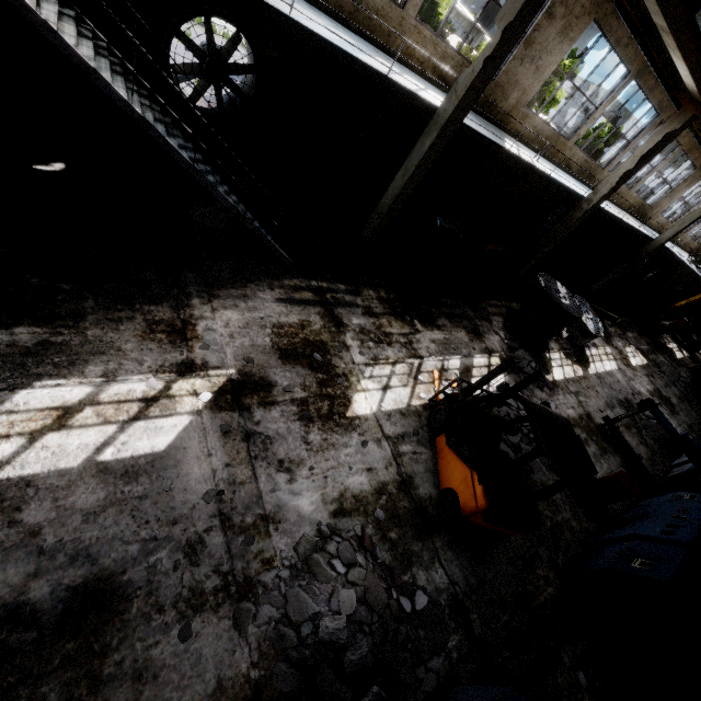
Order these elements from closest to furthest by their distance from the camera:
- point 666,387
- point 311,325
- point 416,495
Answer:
point 416,495 < point 311,325 < point 666,387

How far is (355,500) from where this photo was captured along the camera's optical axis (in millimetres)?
5816

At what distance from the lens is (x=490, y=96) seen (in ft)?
37.9

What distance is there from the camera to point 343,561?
4828 mm

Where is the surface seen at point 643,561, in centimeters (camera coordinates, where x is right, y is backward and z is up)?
(535, -639, -385)

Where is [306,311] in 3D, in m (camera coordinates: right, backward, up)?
(-1.01, -7.96, 0.88)

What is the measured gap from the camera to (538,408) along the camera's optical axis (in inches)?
229

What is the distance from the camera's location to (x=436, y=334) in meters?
10.1

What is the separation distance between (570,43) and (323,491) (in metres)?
15.0

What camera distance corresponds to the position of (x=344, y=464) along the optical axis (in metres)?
6.11

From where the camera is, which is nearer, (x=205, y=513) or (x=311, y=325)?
(x=205, y=513)

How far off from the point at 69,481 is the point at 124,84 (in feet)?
17.2

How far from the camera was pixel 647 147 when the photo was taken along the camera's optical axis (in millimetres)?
12266

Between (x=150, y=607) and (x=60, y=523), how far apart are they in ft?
4.49

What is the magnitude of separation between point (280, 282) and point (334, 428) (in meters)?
3.70

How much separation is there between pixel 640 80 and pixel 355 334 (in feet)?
51.1

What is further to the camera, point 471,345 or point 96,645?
point 471,345

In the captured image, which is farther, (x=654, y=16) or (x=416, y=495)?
(x=654, y=16)

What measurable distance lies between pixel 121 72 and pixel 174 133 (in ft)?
3.16

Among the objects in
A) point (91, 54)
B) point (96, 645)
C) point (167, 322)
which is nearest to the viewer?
point (96, 645)

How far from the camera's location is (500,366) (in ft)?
22.4

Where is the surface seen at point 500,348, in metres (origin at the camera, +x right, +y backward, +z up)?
(4.94, -11.58, 0.05)

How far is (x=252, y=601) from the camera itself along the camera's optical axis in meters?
4.33
